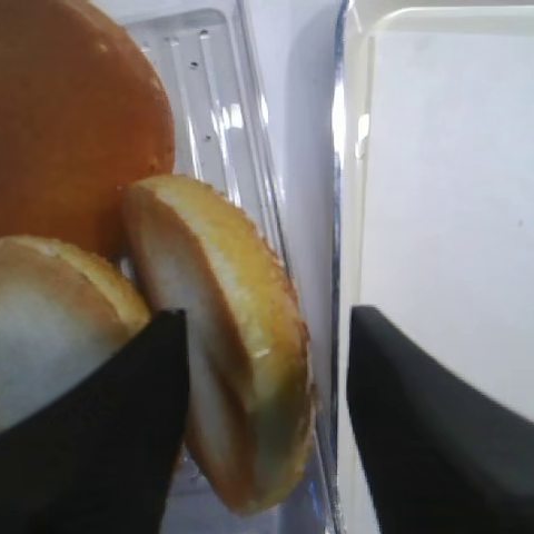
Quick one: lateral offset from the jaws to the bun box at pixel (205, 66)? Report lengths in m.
Probably 0.021 metres to the left.
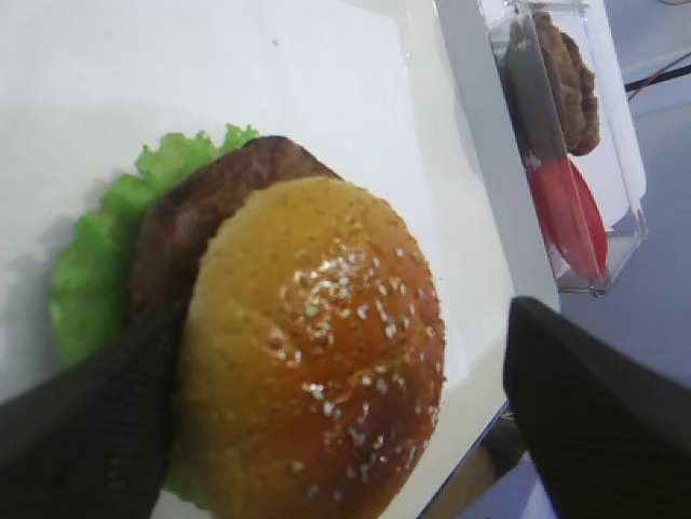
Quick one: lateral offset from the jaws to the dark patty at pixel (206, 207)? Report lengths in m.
Probably 0.038 metres to the left.
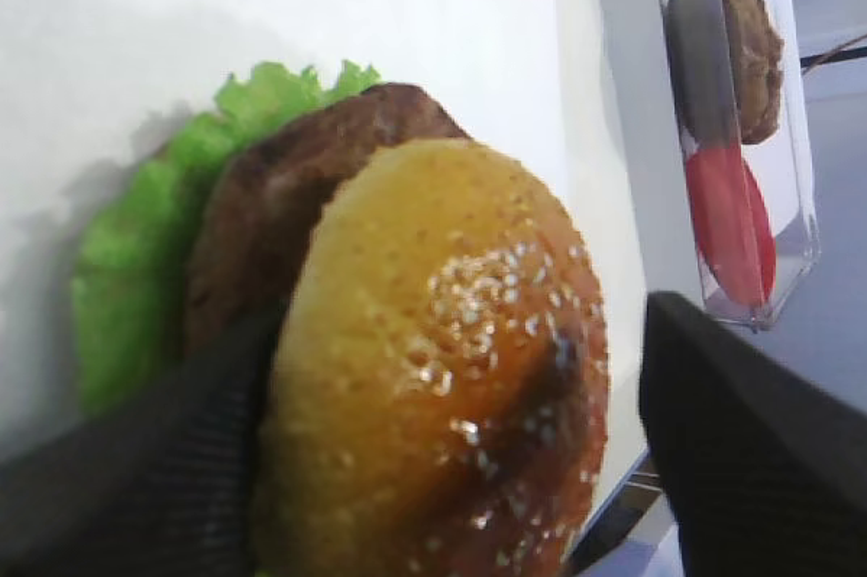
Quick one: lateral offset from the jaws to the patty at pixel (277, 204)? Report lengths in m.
Probably 0.034 metres to the left.
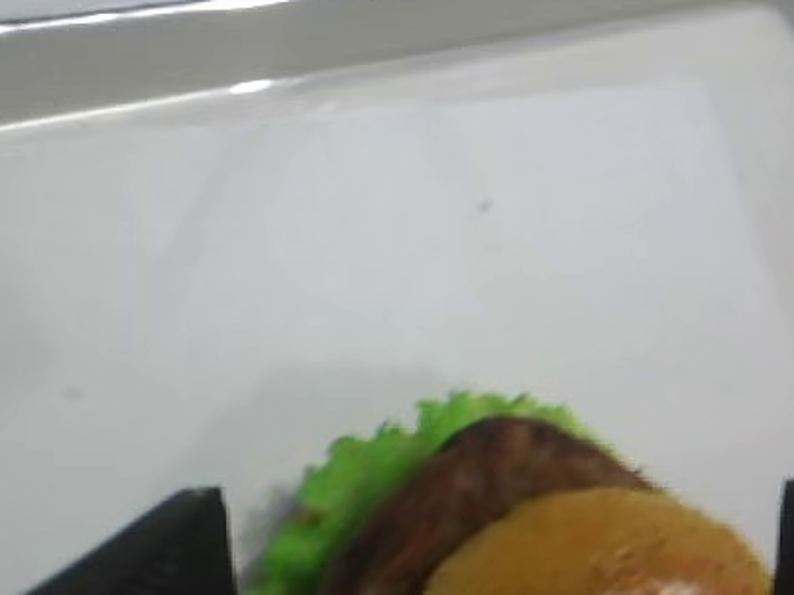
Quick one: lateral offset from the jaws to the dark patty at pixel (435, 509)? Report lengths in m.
Probably 0.012 metres to the left.
